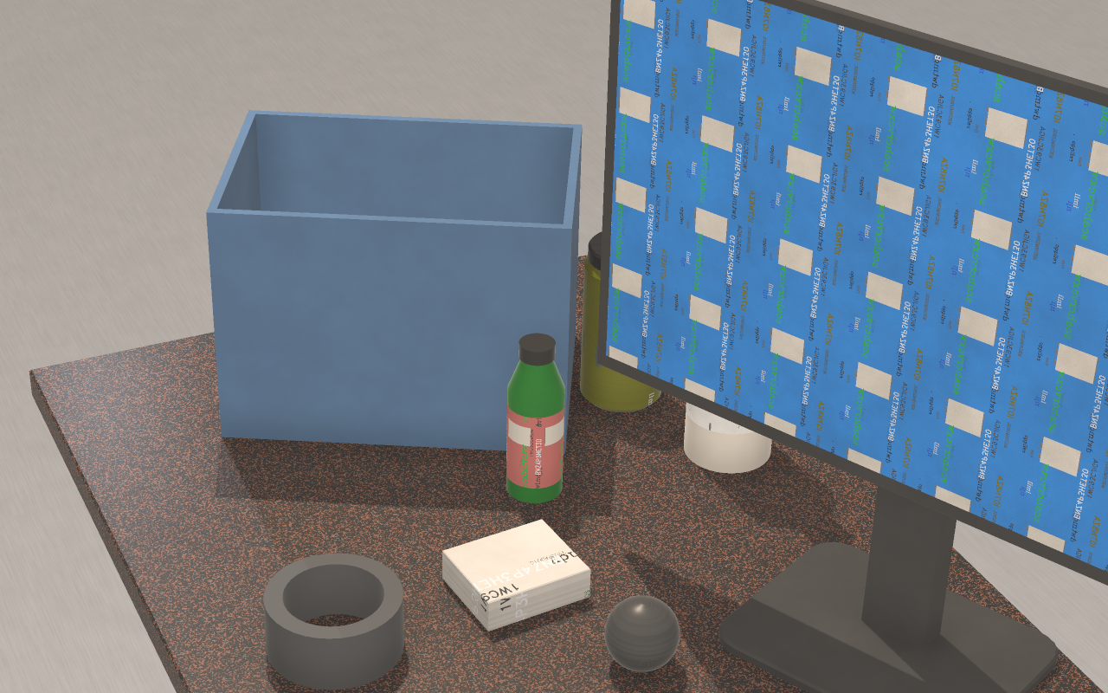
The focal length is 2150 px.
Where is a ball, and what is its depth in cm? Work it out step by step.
Location: (641, 633)
Opposite edges: (615, 606), (669, 660)
Span in pixels = √((669 − 615)² + (660 − 606)²) = 76 px
True span ≈ 5.6 cm
Depth = focal length × true span ÷ span in pixels = 2150 × 5.6 ÷ 76 = 158.4 cm
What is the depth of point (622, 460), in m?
1.858
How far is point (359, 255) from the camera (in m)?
1.775
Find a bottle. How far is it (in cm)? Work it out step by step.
Location: (535, 423)
Opposite edges: (507, 417), (564, 418)
Span in pixels = √((564 − 507)² + (418 − 417)²) = 57 px
True span ≈ 4.6 cm
Depth = focal length × true span ÷ span in pixels = 2150 × 4.6 ÷ 57 = 173.5 cm
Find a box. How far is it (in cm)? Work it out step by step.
Location: (515, 574)
Opposite edges: (456, 594), (575, 554)
Span in pixels = √((575 − 456)² + (594 − 554)²) = 126 px
True span ≈ 9.8 cm
Depth = focal length × true span ÷ span in pixels = 2150 × 9.8 ÷ 126 = 167.2 cm
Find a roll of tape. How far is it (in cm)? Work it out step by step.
Location: (334, 645)
Opposite edges: (265, 623), (402, 620)
Span in pixels = √((402 − 265)² + (623 − 620)²) = 137 px
True span ≈ 10.1 cm
Depth = focal length × true span ÷ span in pixels = 2150 × 10.1 ÷ 137 = 158.5 cm
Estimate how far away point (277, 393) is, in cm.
184.9
